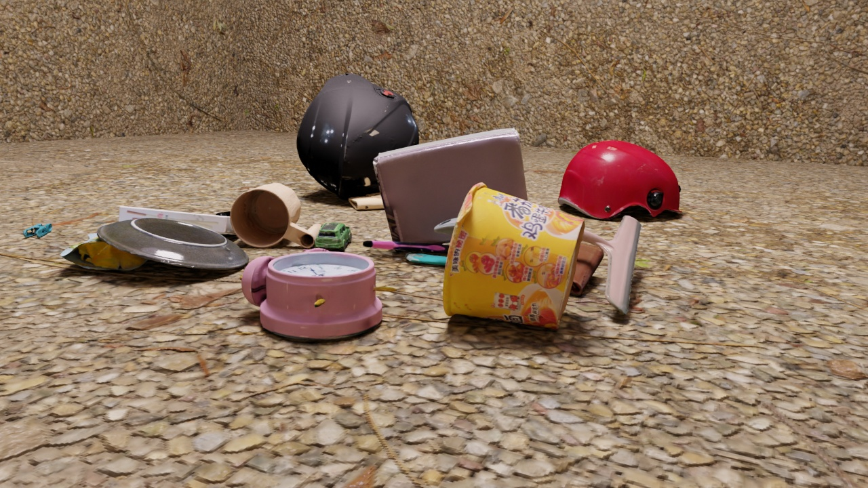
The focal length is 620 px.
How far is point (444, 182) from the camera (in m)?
0.813
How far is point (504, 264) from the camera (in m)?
0.550
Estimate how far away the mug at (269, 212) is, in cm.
92.1
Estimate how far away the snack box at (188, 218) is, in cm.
91.9
